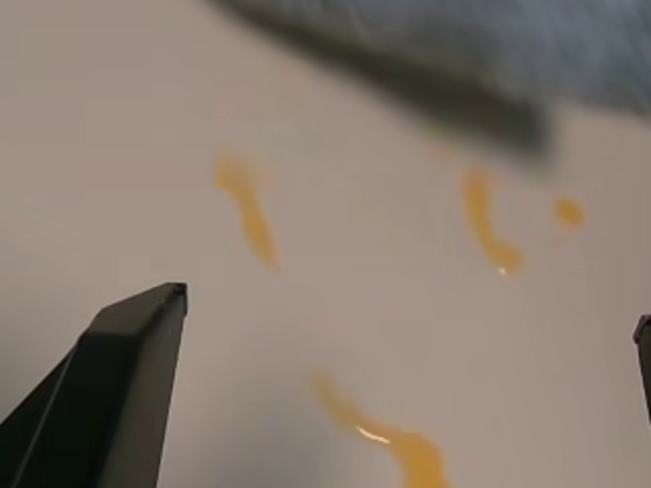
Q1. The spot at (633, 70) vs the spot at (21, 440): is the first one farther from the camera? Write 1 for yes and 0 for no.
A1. 1

